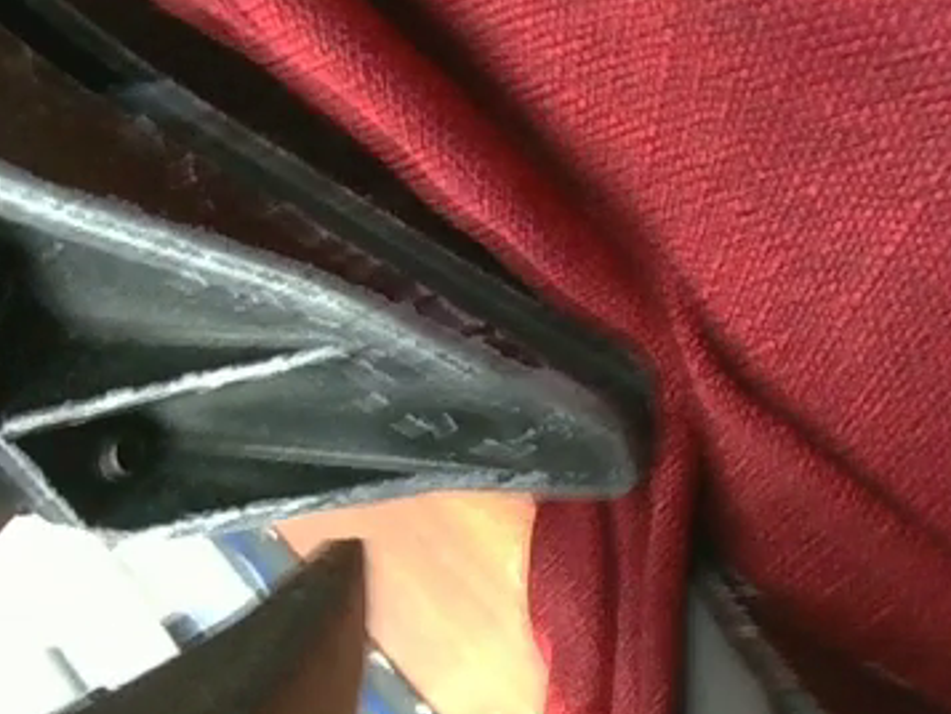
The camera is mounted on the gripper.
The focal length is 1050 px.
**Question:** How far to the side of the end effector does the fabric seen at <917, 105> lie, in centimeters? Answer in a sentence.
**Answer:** The TCP must translate sideways to align with the fabric seen at <917, 105>, by 3.0 cm to the right.

